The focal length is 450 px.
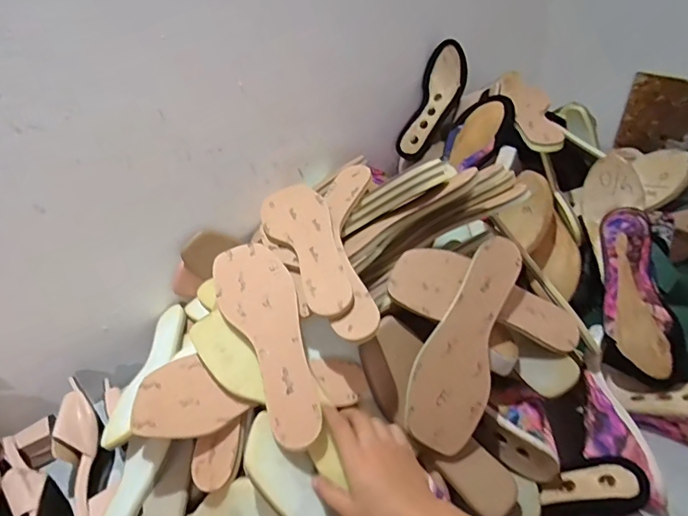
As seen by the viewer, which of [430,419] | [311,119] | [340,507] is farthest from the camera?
[311,119]

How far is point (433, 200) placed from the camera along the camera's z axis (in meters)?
0.506

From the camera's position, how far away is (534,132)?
702 millimetres

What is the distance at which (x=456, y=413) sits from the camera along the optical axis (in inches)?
19.13

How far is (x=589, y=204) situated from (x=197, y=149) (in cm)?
62.5

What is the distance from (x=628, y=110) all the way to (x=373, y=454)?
1.028 meters

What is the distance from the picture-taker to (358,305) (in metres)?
0.466

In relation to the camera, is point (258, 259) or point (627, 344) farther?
point (627, 344)

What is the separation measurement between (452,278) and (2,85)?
1.775 feet

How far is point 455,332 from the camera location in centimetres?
49.2

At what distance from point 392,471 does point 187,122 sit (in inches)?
20.92

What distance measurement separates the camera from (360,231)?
1.858ft

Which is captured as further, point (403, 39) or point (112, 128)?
point (403, 39)

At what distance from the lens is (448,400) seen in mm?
485

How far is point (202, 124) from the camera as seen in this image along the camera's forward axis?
65.9 centimetres

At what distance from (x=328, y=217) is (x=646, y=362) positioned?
45.8 cm

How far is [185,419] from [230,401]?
48 millimetres

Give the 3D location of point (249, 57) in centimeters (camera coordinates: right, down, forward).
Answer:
(-14.0, -29.7, 66.3)

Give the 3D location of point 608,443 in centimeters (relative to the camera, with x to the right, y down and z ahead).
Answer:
(32.5, 22.8, 55.0)

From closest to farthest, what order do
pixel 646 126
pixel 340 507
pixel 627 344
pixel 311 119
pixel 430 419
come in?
pixel 340 507 → pixel 430 419 → pixel 627 344 → pixel 311 119 → pixel 646 126

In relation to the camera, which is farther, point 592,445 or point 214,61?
point 214,61

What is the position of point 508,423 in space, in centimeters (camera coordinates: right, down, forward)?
(18.9, 18.9, 51.3)

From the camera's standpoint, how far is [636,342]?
592 millimetres
